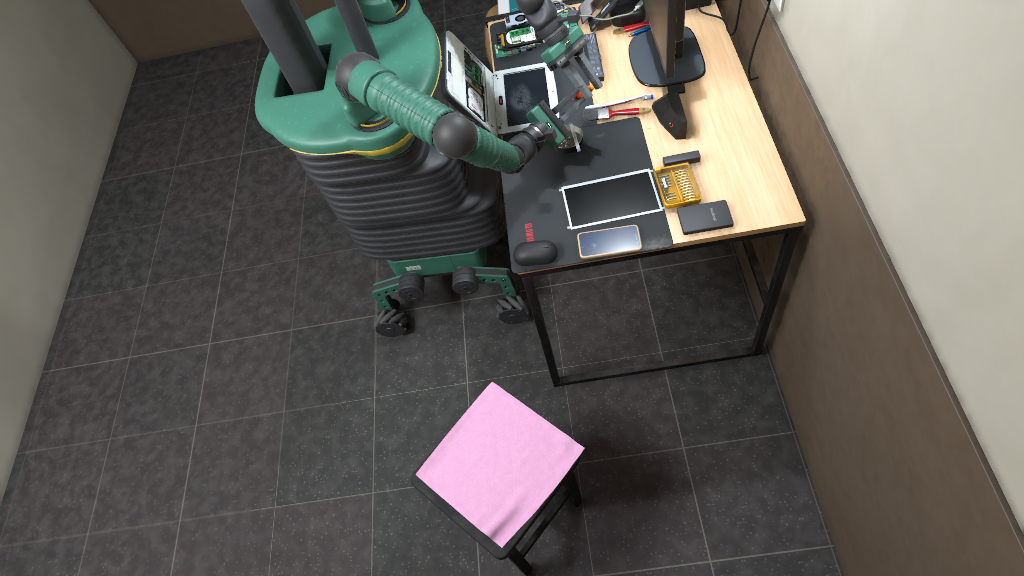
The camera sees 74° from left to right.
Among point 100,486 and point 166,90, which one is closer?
point 100,486

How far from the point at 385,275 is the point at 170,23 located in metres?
2.055

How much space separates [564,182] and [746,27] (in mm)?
702

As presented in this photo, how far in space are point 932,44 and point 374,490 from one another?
192.9 centimetres

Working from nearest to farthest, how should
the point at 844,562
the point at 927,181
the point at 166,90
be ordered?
the point at 927,181 → the point at 844,562 → the point at 166,90

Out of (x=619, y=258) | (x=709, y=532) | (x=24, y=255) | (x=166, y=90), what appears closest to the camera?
(x=619, y=258)

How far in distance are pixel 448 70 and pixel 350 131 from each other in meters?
0.375

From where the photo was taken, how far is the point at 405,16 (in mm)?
1799

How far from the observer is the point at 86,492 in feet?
7.894

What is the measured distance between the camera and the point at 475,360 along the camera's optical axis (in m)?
2.419

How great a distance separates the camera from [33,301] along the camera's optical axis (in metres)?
2.740

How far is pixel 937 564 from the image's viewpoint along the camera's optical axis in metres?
1.306

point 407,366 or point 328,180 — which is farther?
point 407,366

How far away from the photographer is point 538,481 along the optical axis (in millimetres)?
1698

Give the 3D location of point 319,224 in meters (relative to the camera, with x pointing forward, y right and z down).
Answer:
(2.885, -0.823, -0.272)

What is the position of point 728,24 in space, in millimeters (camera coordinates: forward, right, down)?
(2079, 667, -812)

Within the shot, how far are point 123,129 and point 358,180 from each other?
2.279 meters

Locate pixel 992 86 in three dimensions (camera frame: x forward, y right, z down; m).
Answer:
(0.929, 0.662, -0.277)

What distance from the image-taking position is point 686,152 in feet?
5.777

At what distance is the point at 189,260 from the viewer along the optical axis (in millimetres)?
2903

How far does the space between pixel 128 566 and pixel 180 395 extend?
0.606 m

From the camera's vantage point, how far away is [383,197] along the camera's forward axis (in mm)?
1967

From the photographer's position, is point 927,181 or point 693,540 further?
point 693,540
